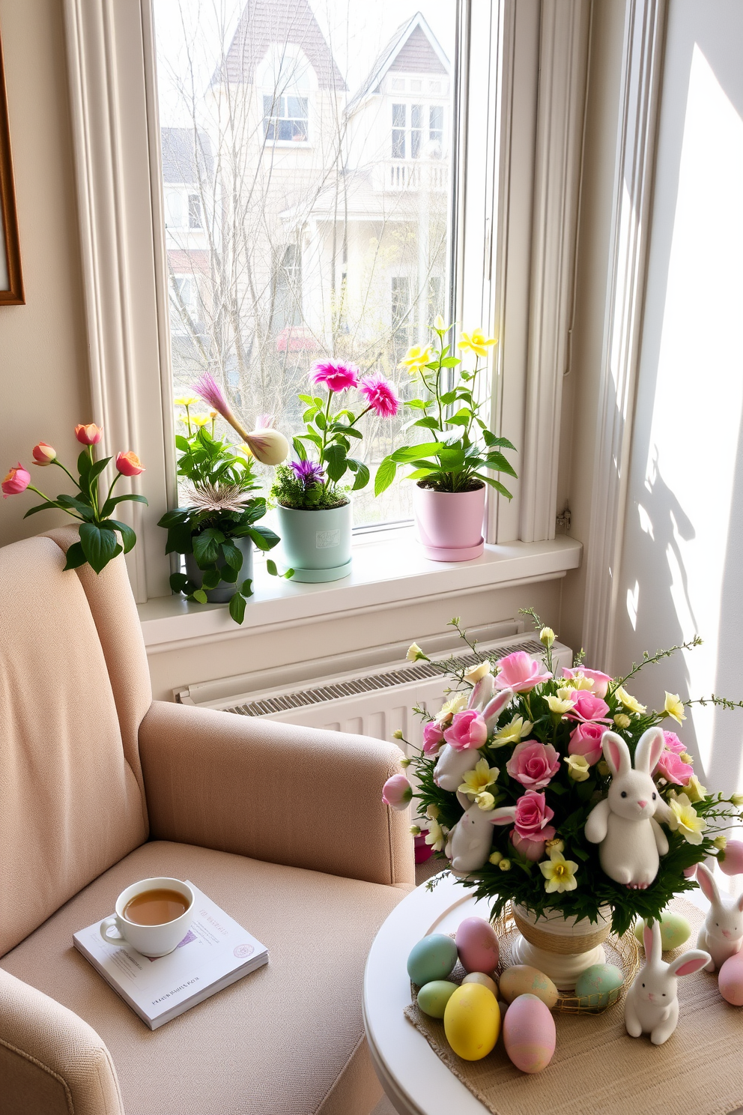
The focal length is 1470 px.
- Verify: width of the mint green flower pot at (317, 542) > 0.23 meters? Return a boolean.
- False
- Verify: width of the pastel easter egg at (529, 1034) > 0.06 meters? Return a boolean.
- False
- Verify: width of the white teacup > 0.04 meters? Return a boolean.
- True
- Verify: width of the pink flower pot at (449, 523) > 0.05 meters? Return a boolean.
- True
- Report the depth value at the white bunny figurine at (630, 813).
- Around 1.27 meters
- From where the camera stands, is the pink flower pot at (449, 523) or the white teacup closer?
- The white teacup
